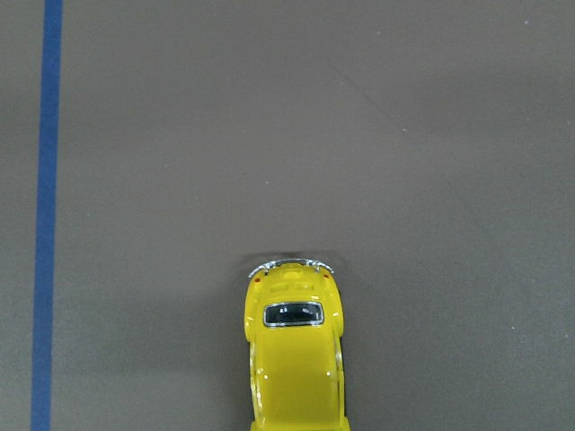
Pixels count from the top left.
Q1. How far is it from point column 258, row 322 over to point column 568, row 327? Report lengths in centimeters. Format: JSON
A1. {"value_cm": 15.8}

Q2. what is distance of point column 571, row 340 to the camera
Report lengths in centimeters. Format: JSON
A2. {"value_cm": 20.9}

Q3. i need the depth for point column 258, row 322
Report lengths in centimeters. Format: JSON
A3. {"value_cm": 18.5}

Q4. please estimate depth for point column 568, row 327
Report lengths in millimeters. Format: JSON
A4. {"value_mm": 209}

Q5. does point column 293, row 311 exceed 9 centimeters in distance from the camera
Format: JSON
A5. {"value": true}

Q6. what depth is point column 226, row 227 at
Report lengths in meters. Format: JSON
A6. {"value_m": 0.220}

